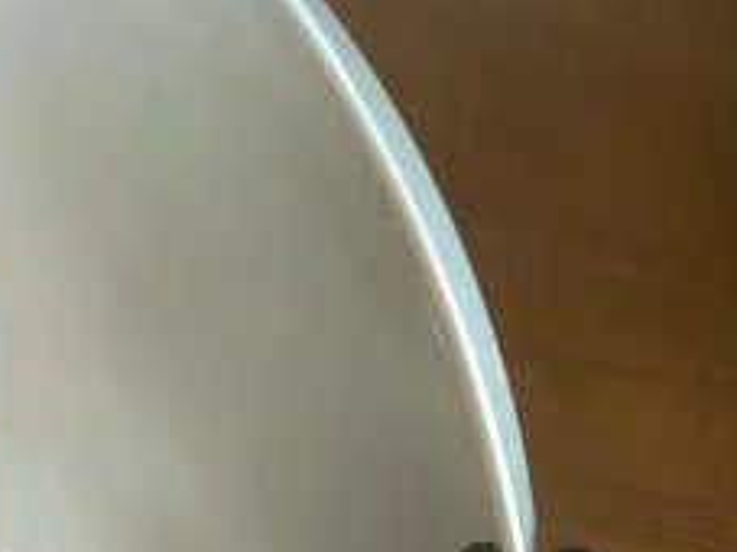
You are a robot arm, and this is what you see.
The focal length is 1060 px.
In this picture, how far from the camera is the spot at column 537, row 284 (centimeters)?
~44.9 centimeters
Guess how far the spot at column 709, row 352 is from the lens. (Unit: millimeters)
~502 millimeters
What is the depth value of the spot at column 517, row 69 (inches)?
~19.3 inches
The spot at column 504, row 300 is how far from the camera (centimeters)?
~43.6 centimeters
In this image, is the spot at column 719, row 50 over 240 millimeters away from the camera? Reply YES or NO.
YES
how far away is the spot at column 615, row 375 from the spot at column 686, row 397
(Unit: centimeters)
~4.8 centimeters
